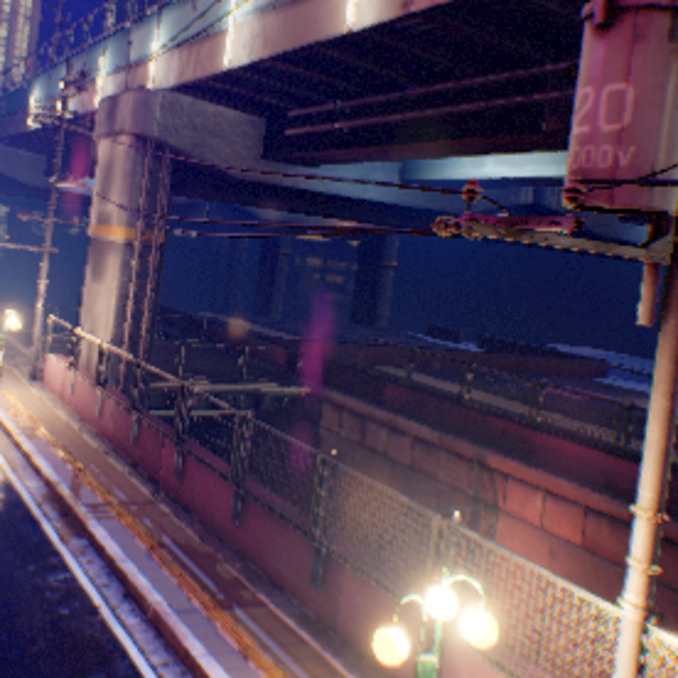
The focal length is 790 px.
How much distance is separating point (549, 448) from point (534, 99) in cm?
988

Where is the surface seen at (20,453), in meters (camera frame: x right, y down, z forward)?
(-7.08, 2.52, 16.74)

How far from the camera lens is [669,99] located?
6251 mm

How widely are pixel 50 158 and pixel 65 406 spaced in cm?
2844

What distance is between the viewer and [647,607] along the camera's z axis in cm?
746

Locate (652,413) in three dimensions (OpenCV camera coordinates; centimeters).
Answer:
(249, 56, 734)

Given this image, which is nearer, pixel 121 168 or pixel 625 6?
pixel 625 6

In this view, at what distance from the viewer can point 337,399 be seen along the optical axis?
93.7ft

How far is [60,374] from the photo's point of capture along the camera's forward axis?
21601 mm

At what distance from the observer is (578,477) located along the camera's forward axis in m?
21.4

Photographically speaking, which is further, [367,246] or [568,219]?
[367,246]

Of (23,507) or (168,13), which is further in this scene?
(168,13)

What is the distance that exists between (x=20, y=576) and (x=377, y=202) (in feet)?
62.8

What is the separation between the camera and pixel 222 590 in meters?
11.7

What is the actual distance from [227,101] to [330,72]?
525 centimetres

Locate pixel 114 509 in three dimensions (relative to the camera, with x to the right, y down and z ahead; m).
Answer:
(-4.09, 3.02, 13.96)

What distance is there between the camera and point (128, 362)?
2334 cm

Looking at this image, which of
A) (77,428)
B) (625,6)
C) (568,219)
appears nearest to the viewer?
(568,219)

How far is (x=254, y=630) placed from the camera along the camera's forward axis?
1075cm

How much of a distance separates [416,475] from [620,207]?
63.7 ft

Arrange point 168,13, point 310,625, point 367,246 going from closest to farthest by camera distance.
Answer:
point 310,625
point 168,13
point 367,246

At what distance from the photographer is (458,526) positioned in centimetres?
913

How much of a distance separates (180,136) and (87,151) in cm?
1841
